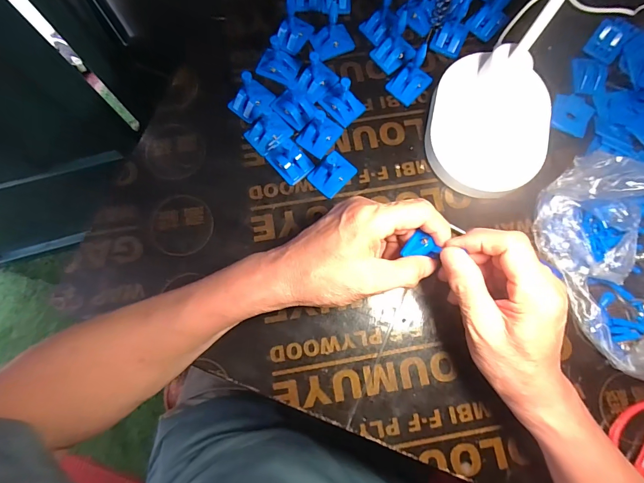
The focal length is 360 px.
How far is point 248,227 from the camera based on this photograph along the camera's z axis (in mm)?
366

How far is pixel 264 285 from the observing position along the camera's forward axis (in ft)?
0.926

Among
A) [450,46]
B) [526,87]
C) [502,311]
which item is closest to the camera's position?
[502,311]

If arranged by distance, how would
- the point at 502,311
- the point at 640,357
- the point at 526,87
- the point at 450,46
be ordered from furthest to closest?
the point at 450,46 → the point at 526,87 → the point at 640,357 → the point at 502,311

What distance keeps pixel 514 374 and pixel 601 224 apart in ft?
0.663

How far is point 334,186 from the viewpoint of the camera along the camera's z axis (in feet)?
1.222

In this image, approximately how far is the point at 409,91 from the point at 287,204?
185 mm

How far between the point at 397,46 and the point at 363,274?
0.897 ft

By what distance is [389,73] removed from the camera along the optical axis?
407 millimetres

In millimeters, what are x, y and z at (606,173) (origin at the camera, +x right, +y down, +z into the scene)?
(262, -63, 327)

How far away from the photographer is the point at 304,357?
34.1 centimetres

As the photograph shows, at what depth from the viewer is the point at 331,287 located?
0.917 ft

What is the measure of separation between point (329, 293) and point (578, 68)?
39.5 centimetres

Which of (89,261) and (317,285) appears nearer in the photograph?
(317,285)

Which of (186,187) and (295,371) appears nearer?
(295,371)

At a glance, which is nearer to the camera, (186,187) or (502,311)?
(502,311)

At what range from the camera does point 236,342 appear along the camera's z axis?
34.4 cm

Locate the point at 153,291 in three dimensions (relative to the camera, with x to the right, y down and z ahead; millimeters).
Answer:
(-166, 49, 351)

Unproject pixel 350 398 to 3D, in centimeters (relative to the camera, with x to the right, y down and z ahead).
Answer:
(2.7, 14.8, 33.4)

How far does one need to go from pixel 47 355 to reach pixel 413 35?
0.481 m

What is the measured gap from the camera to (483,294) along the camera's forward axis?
0.282m

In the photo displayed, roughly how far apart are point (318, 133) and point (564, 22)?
0.307 meters

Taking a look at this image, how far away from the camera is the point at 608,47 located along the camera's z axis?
0.407 metres
